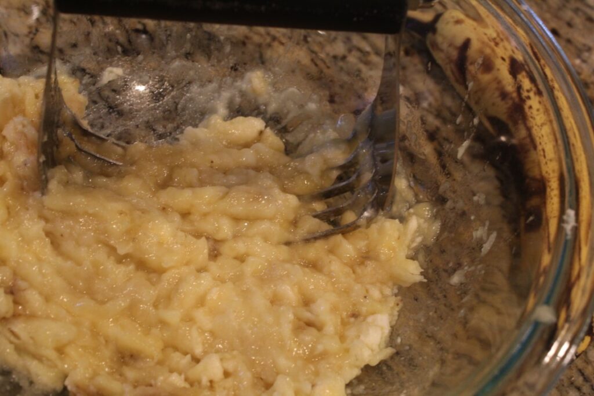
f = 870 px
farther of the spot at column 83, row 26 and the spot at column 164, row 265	the spot at column 83, row 26
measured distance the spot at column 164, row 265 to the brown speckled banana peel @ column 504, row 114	135 millimeters
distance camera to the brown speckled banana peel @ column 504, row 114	320 millimeters
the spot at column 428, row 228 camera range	338 millimeters
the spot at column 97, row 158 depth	325 millimeters
